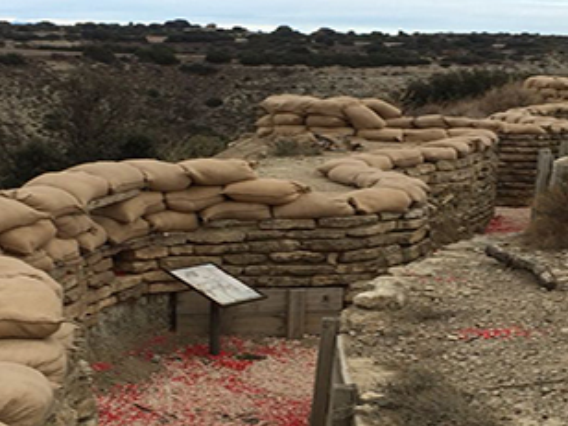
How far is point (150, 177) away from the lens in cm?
956

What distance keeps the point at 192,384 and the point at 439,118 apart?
818 cm

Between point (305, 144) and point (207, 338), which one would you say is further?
point (305, 144)

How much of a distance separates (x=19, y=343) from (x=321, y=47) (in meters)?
50.6

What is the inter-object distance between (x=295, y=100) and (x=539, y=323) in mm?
8026

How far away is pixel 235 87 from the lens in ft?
127

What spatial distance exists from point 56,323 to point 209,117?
30.9m

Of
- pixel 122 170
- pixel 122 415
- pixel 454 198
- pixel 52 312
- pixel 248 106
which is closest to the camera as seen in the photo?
pixel 52 312

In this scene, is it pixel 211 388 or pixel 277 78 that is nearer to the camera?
pixel 211 388

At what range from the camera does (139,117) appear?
33.9 meters

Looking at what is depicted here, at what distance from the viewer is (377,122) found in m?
14.6

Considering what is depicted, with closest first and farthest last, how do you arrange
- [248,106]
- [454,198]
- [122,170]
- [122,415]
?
[122,415] → [122,170] → [454,198] → [248,106]

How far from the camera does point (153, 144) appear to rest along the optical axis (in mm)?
24479

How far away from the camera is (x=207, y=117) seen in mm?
35563

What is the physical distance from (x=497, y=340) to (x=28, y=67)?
33845mm

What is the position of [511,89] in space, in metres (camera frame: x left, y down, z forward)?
(-4.63, -2.50, 21.39)

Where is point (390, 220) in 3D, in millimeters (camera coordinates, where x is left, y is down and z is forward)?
(-1055, 78, 10408)

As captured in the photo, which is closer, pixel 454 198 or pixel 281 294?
pixel 281 294

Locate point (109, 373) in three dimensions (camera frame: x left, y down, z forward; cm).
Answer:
(145, 134, 861)

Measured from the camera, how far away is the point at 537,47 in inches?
2175

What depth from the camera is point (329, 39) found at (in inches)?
2474

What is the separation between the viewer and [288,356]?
30.9 feet

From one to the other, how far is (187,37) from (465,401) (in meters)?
57.2
